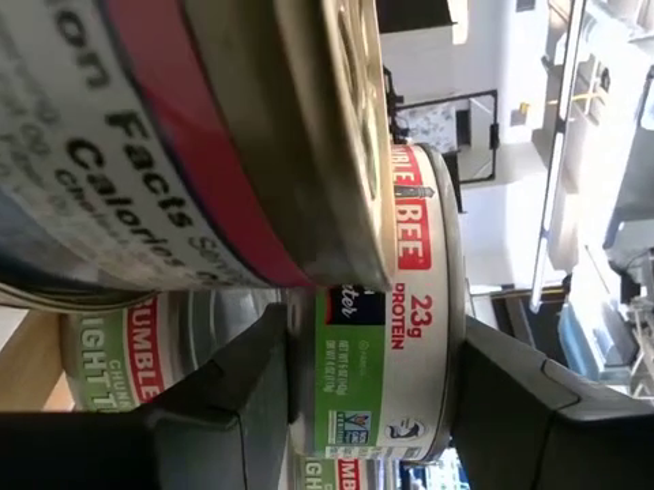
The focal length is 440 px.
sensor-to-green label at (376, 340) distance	8.3cm
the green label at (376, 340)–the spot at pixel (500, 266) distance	453.1cm
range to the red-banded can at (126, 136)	4.2cm
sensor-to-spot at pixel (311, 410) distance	8.8cm
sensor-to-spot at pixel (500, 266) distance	429.1cm
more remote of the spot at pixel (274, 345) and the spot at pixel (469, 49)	the spot at pixel (469, 49)
